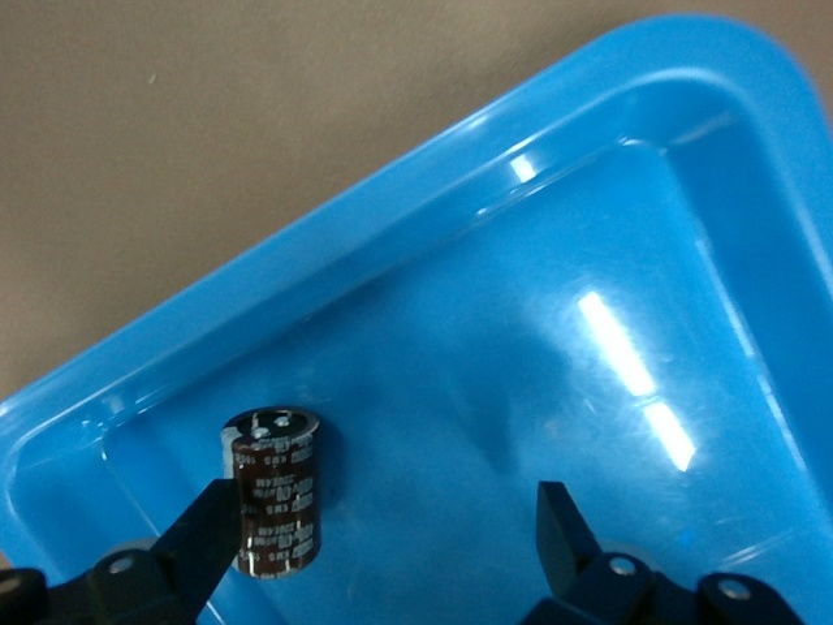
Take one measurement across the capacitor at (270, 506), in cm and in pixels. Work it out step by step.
Actual size ≈ 5.2 cm
Endpoints: (269, 408), (271, 577)
Apparent size = √((271 - 269)² + (577 - 408)²) = 169 px
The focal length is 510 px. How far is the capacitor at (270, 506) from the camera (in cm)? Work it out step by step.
Depth = focal length · actual size / apparent size = 510 · 5.2 / 169 = 15.7 cm
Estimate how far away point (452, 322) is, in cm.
16.1
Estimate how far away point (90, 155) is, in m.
0.16
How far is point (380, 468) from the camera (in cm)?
17.5
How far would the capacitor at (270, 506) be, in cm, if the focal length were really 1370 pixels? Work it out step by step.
Depth = focal length · actual size / apparent size = 1370 · 5.2 / 169 = 42.2 cm
